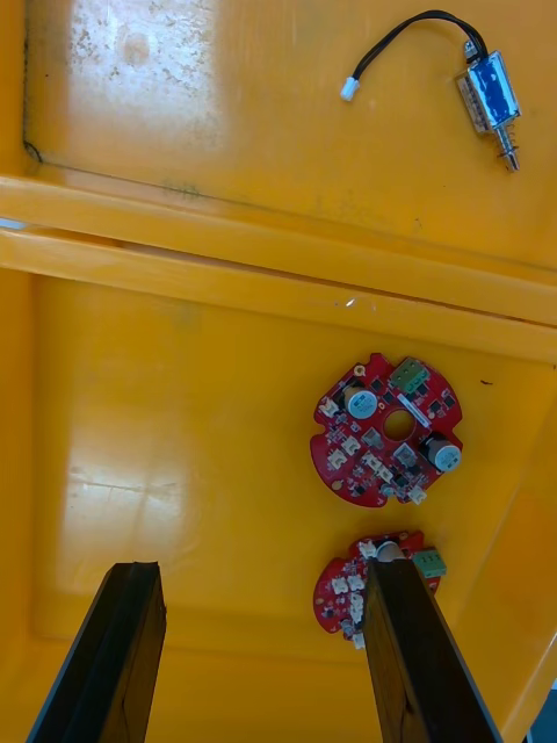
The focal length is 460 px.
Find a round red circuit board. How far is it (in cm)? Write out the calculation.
Location: (353, 449)
Opposite edges: (331, 489), (443, 377)
Apparent size = √((443 - 331)² + (489 - 377)²) = 158 px
Physical size ≈ 9.1 cm
Depth = focal length × physical size / apparent size = 460 × 9.1 / 158 = 26.5 cm
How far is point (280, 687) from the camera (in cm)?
32.2
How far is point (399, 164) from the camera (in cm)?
22.2
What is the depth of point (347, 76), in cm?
20.8
